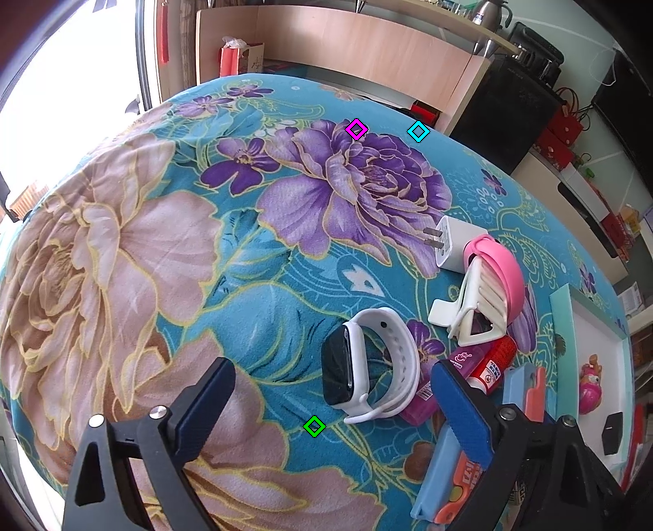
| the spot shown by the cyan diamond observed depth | 287 millimeters. |
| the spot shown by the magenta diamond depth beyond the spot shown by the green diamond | 139 millimeters. |
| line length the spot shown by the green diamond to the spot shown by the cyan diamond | 363 millimeters. |
